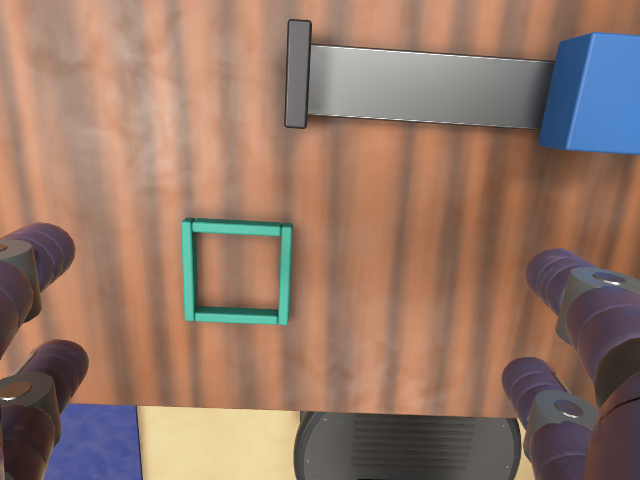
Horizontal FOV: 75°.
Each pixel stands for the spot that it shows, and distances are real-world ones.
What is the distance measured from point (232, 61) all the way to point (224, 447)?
4.484ft

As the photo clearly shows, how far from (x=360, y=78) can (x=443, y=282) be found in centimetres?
16.6

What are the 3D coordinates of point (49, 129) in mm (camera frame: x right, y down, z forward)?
(-187, -76, 287)

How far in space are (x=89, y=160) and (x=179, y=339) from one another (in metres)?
0.152

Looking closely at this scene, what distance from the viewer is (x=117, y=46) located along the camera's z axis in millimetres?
272

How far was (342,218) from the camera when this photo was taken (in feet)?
1.020

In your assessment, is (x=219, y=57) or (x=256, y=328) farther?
(x=256, y=328)

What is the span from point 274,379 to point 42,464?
252 millimetres

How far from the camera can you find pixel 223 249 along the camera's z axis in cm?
31.6

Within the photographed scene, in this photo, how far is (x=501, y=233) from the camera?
318 mm

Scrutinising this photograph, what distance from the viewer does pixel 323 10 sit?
0.883ft

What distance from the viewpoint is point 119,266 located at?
31.8 centimetres

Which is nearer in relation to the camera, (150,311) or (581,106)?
(581,106)

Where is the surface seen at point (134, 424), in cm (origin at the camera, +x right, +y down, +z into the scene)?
(-58.1, 57.7, 130.0)

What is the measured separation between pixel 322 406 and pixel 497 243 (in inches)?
7.86

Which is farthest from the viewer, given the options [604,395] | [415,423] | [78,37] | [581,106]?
[415,423]

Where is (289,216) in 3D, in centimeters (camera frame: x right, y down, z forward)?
(-2.3, -1.8, 30.9)

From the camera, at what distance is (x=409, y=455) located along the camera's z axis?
1058 mm

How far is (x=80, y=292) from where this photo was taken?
0.323m

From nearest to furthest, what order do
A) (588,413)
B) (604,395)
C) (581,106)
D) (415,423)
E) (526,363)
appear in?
1. (604,395)
2. (588,413)
3. (526,363)
4. (581,106)
5. (415,423)

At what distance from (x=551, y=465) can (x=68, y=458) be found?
64.15 inches

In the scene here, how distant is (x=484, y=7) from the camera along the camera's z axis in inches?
10.66

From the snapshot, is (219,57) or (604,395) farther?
(219,57)
